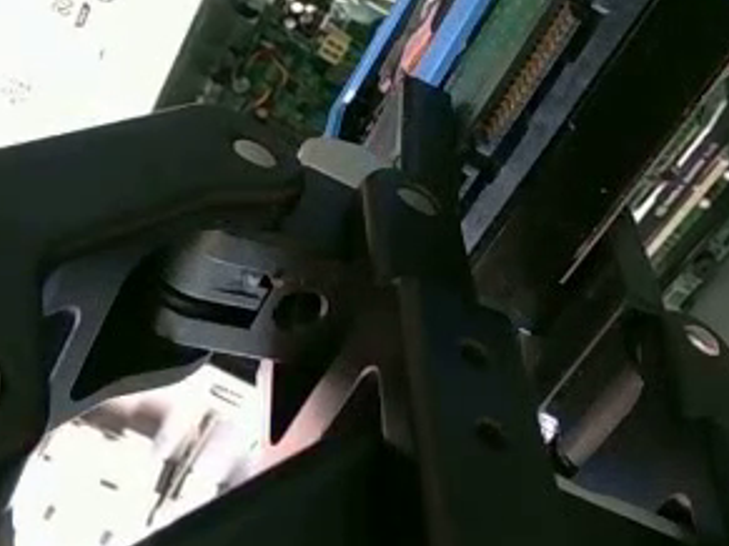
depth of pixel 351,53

About 0.43m

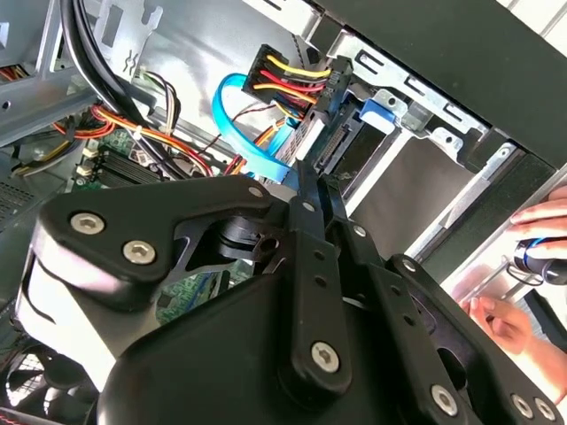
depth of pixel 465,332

About 0.09m

